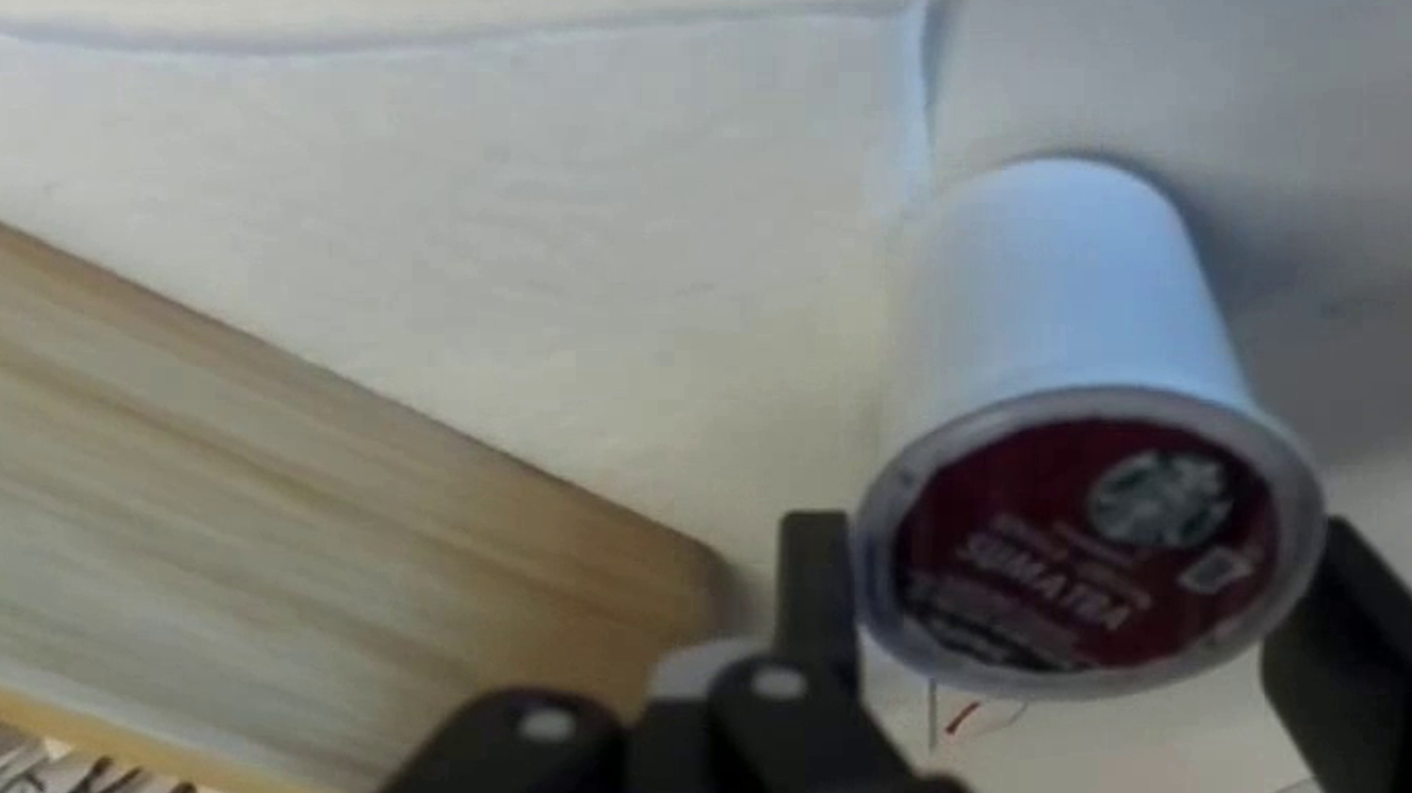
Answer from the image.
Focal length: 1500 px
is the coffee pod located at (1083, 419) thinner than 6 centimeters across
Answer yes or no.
yes

